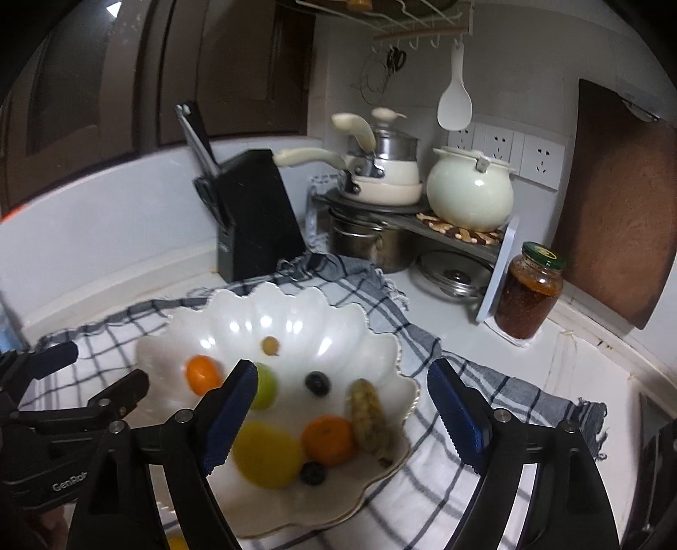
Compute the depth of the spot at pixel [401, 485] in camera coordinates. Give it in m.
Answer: It's roughly 0.186 meters from the lens.
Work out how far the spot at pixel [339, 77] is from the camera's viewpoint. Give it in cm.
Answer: Somewhere near 46.0 centimeters.
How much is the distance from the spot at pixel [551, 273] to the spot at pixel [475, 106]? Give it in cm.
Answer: Just about 36.5 centimeters.
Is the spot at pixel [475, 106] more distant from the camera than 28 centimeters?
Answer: yep
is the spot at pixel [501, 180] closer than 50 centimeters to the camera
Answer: yep
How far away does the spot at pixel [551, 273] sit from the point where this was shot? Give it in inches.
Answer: Somewhere near 11.7 inches.
